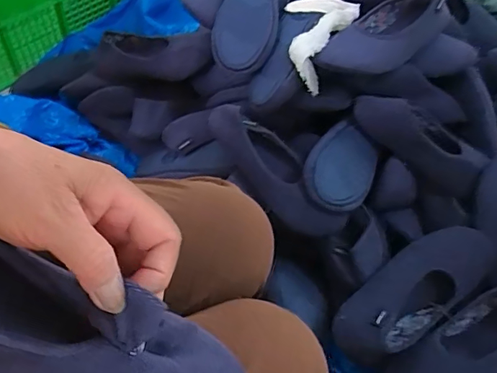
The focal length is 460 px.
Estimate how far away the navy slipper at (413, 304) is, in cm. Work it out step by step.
Opposite edges: (344, 353), (479, 231)
Actual span across the view ≈ 25.5 cm
Apparent span = √((479 − 344)² + (353 − 231)²) = 182 px
Depth = focal length × actual span ÷ apparent span = 460 × 25.5 ÷ 182 = 64.5 cm
